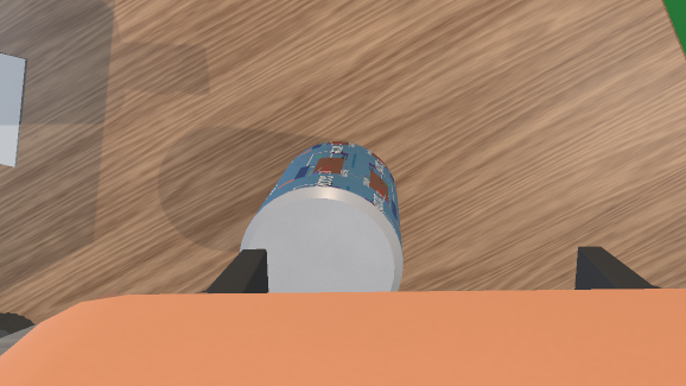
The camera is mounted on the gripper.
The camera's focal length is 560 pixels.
- how much do i slide the jaws over and up or down so they're lined up on pixel (163,68)
- 5.4 inches to the left and 1.4 inches up
- Across and up/down, how far is pixel (292,118) from where the TCP is pointing?
- 2.5 inches to the left and 0.2 inches up
- From the tips of the fingers, how far forward along the approach axis is the can near (331,223)?
- 4.6 inches
- If the hand keeps moving straight where it points, how far until the fingertips are level with pixel (163,68)?
- 8.9 inches
- how far sideways is the can near (331,223) from the tool tip
- 1.2 inches to the left
- How much approach distance remains between the fingertips and pixel (292,118)?
- 8.9 inches
